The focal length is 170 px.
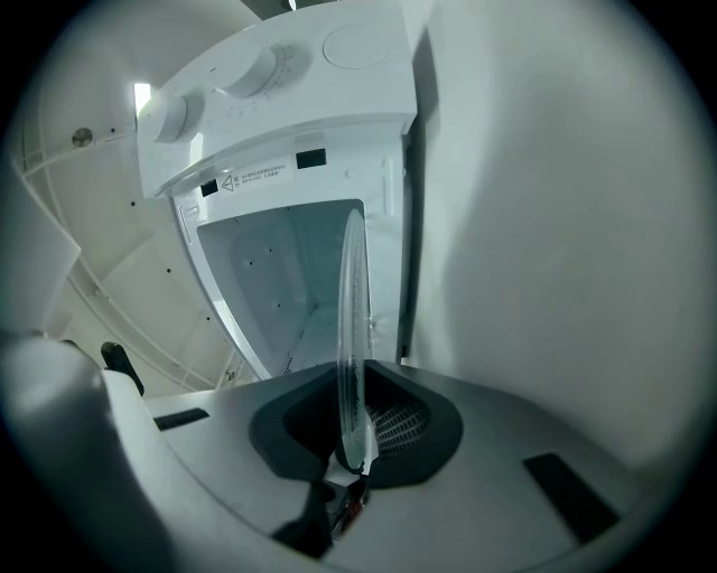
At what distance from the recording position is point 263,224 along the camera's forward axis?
27.4cm

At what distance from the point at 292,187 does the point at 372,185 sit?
0.060 metres

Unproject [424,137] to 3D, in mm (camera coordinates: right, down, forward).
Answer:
(48, -111, 102)

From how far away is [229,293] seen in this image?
0.598 feet

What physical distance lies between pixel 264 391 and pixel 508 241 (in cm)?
11.5

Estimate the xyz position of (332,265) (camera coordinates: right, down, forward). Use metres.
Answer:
(-0.072, -0.041, 0.424)

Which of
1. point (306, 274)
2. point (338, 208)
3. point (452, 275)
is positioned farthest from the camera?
point (306, 274)

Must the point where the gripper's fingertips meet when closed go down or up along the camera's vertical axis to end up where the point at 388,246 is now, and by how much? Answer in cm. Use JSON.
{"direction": "up", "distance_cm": 8.1}

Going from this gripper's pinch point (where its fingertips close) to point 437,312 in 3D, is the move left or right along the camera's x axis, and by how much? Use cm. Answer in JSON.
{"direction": "right", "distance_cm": 6.5}

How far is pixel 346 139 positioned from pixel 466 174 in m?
0.081

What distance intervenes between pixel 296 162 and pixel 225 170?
0.213 ft

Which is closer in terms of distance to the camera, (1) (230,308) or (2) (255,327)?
(1) (230,308)

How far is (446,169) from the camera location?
8.3 centimetres

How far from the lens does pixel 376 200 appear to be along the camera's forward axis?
0.385 feet

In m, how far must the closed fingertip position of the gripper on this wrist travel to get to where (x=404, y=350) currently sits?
0.151

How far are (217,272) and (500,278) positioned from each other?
247mm

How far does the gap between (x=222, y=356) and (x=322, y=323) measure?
3475 millimetres

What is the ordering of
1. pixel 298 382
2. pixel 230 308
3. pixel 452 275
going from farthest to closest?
pixel 230 308 → pixel 452 275 → pixel 298 382

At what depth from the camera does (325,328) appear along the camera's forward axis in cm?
41.3

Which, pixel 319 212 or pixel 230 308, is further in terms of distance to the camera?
pixel 319 212

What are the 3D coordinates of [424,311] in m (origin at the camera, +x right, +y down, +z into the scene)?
(0.060, 0.028, 0.153)

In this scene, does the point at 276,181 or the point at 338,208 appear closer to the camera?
the point at 276,181

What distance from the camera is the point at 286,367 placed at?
0.296 metres

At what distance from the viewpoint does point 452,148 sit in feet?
0.234

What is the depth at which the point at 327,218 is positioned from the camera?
1.195 ft

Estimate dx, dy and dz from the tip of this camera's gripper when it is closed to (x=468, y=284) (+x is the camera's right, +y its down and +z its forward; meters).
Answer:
(0.061, -0.052, -0.030)

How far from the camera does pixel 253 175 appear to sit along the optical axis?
0.108 m
